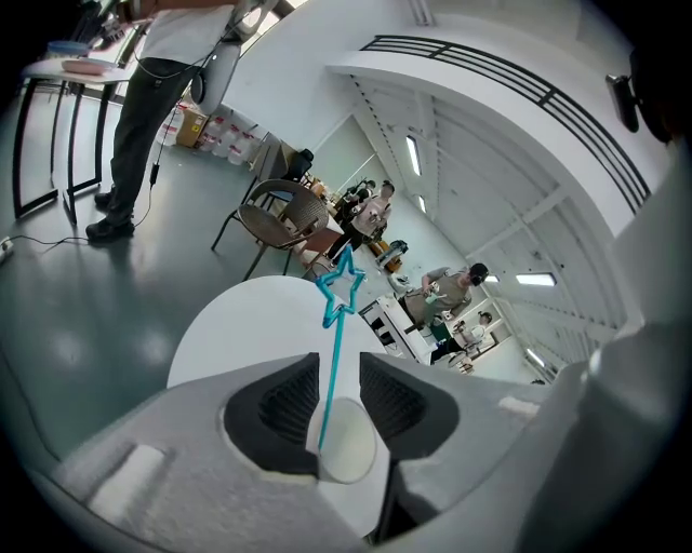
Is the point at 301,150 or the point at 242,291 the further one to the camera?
the point at 301,150

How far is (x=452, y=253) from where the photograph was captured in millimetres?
4396

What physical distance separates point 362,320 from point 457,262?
16.864ft

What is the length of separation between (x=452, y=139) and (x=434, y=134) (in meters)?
0.366

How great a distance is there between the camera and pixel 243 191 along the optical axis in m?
1.877

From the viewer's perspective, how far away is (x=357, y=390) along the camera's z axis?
32.2 cm

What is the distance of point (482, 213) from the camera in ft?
8.671

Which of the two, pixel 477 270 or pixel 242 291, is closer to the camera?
pixel 242 291

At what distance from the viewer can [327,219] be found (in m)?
1.054

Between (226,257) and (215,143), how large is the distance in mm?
2339

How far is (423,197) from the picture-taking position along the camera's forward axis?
460.7cm

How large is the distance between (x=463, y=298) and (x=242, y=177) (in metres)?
3.399

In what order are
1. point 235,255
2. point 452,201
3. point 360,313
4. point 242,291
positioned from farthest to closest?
1. point 452,201
2. point 360,313
3. point 235,255
4. point 242,291

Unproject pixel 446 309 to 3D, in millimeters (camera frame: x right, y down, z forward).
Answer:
(1110, 403, 1556)

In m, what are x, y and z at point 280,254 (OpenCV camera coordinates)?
(-0.622, -0.179, 1.569)

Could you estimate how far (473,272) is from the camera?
1.307 m

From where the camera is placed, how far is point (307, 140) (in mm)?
3068
